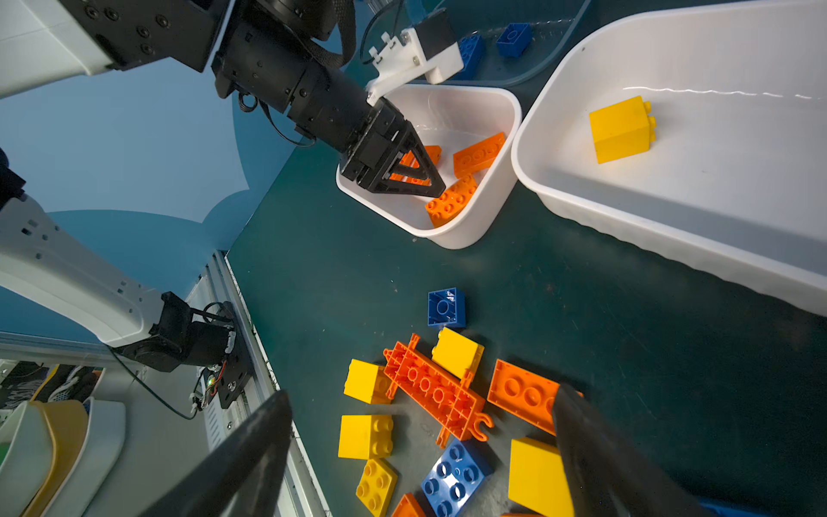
Question: Scanning the photo from the right edge inward, does the small yellow square plastic brick at pixel (624, 124) show up later than the small blue brick at pixel (446, 302)?
Answer: No

Question: Reading the image line by line, starting at the top like a page of text, which of the small yellow square plastic brick at pixel (624, 124) or the small blue brick at pixel (446, 302) comes earlier?
Answer: The small yellow square plastic brick

Question: If your gaze crosses the photo side to side and lands on the small yellow square plastic brick at pixel (624, 124) later than the small blue brick at pixel (446, 302), which edge is it heading toward, right or left?
Answer: Right

